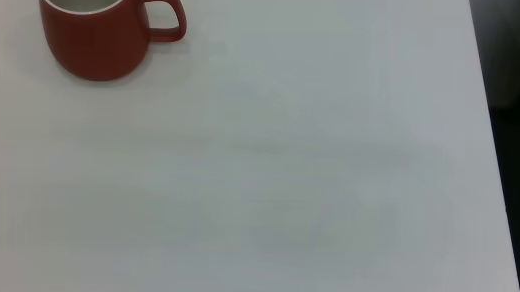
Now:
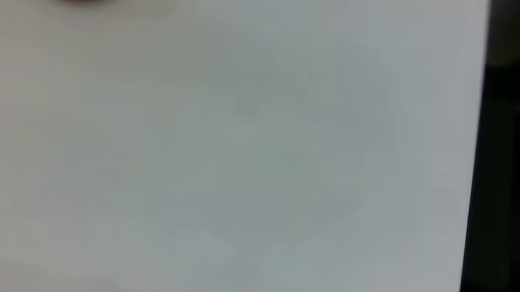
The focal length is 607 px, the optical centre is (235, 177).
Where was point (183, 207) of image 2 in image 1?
[225, 241]
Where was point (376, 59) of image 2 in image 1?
[380, 88]
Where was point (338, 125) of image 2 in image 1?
[358, 147]
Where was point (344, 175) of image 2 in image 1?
[374, 190]
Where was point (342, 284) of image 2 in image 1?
[397, 290]
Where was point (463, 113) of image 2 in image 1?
[474, 119]
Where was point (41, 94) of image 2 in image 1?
[79, 164]
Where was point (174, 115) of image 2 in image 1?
[203, 163]
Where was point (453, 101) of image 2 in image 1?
[462, 111]
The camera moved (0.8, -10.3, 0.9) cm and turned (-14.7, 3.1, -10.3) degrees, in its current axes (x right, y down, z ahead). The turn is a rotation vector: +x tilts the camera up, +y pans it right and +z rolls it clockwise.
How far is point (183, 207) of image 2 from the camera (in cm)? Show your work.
Same point in image 1: (225, 241)
Lens distortion: small
Without the rotation = (225, 241) rotated by (14.7, -3.1, 10.3) degrees = (195, 79)
Shift in y = 79 - 207 = -128 px
Pixels from centre = 79 - 177 = -98 px
Depth = (focal length · move down - pixels from centre · move ahead) / shift = (607 · (-10.3) - (-98) · 0.9) / (-128) = (-6252.1 - (-88.2)) / (-128) = -6163.9 / (-128) = 48.2 cm
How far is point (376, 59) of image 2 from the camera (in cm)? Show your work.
Same point in image 1: (380, 88)
Lens distortion: small
Without the rotation = (380, 88) rotated by (14.7, -3.1, 10.3) degrees = (383, -51)
Shift in y = -51 - 59 = -110 px
Pixels from centre = -51 - 177 = -228 px
Depth = (focal length · move down - pixels from centre · move ahead) / shift = (607 · (-10.3) - (-228) · 0.9) / (-110) = (-6252.1 - (-205.2)) / (-110) = -6046.9 / (-110) = 55.0 cm
